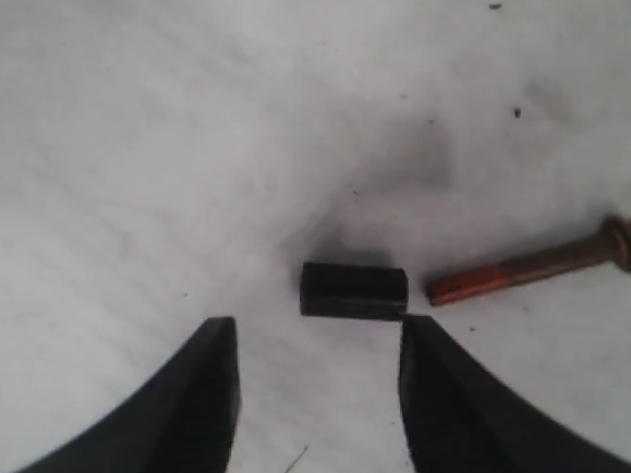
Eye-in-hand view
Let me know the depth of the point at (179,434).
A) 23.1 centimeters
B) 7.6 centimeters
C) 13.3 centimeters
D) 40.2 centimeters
B)
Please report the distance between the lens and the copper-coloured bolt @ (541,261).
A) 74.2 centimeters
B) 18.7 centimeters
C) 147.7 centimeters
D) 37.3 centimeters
B)
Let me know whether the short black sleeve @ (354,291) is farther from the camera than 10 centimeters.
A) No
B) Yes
B)
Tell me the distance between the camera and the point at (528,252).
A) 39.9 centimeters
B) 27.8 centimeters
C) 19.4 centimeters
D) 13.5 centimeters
C)
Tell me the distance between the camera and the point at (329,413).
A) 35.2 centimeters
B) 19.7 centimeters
B)
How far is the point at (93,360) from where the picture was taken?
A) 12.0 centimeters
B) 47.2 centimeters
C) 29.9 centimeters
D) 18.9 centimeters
D)
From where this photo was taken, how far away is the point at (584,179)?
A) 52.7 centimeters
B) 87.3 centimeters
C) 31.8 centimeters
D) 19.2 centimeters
D)
